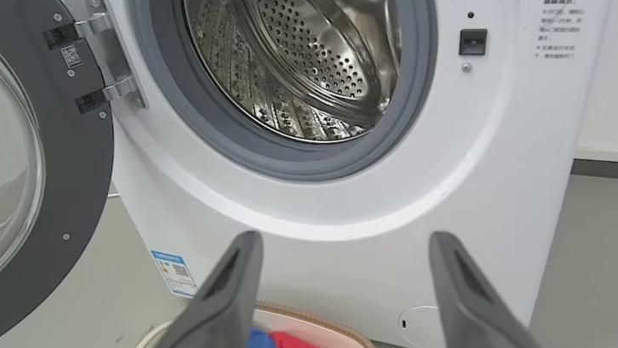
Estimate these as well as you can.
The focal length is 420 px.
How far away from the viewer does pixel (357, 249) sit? 21.2 inches from the camera.
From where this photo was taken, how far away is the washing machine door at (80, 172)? Its depth is about 20.1 inches.
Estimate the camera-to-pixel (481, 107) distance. Pixel (481, 107) sits about 15.6 inches away.
